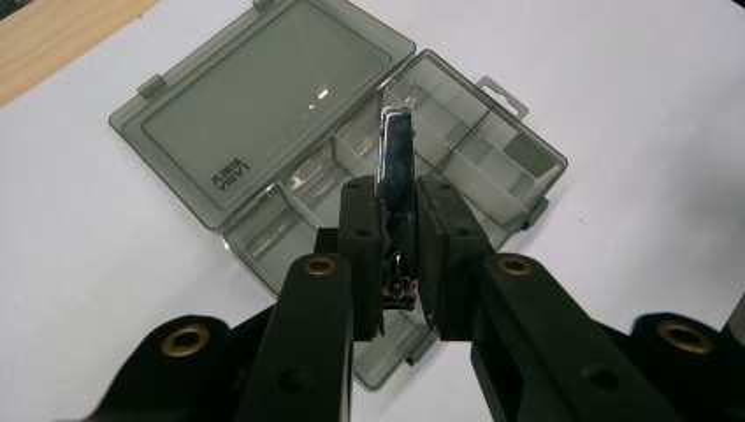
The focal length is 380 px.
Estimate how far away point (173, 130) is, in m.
0.280
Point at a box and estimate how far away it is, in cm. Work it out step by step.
Location: (252, 127)
Opposite edges: (235, 255), (435, 55)
Size in the image = sqrt((435 - 235)**2 + (255 - 55)**2) = 283 px
True size ~ 19.6 cm
Distance from the camera = focal length * true size / size in the image = 380 * 19.6 / 283 = 26.3 cm
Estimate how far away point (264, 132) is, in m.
0.285
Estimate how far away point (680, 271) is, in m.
0.283
